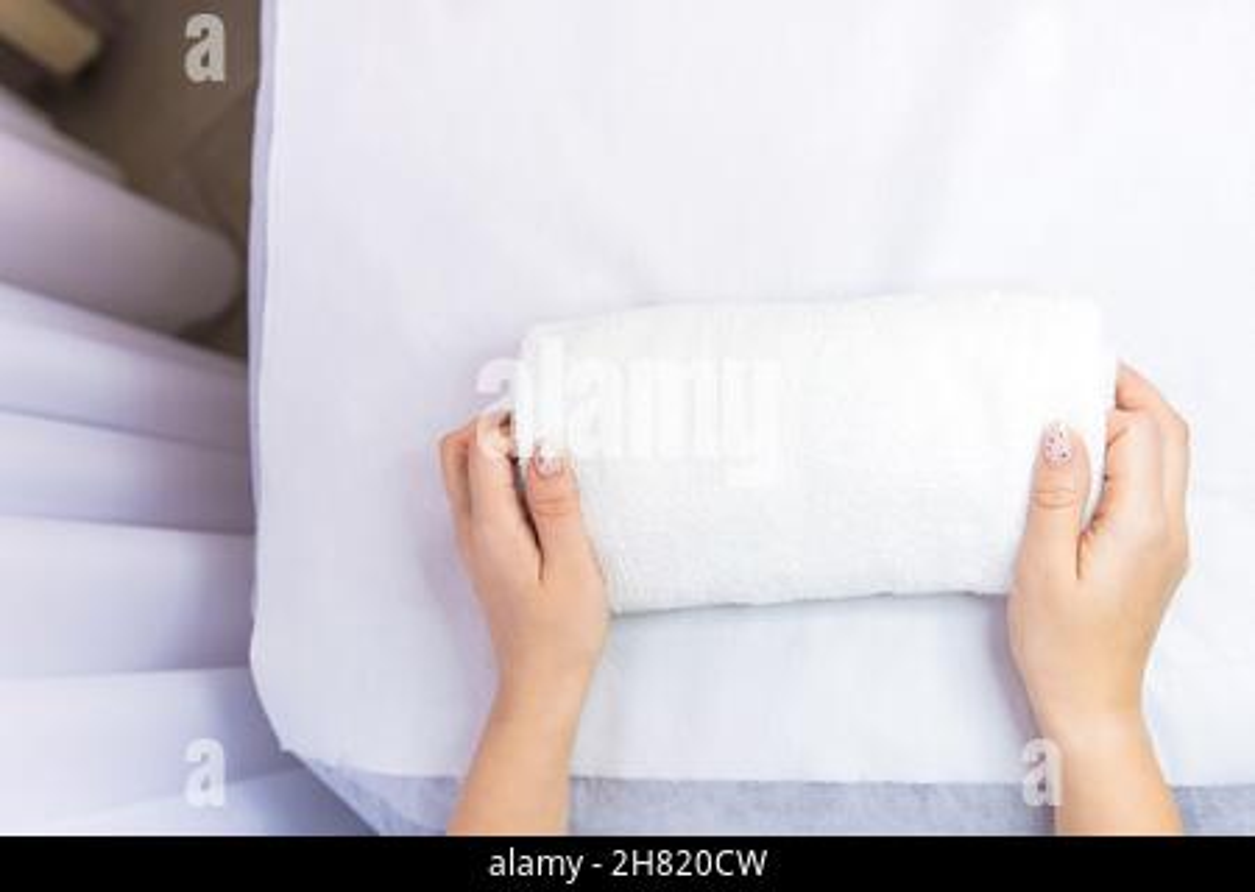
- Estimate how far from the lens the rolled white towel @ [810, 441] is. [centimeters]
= 90.2
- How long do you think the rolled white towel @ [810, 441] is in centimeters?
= 30.0
